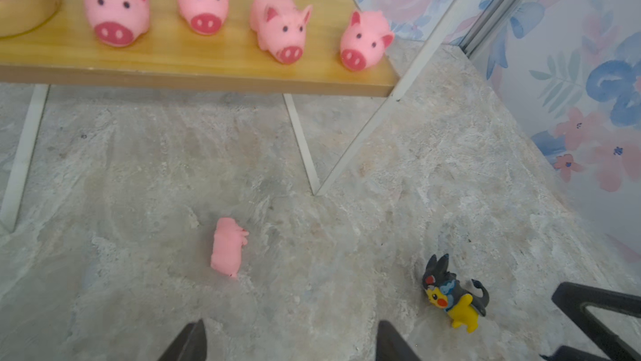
[request] How far off is the pig located at (x=229, y=247) from whoever took this picture, in m? Answer in JSON.
[reply] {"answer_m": 0.26}
[request] In this picture, the pig located at (x=229, y=247) is left of the gripper or right? Answer in JSON.
[reply] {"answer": "left"}
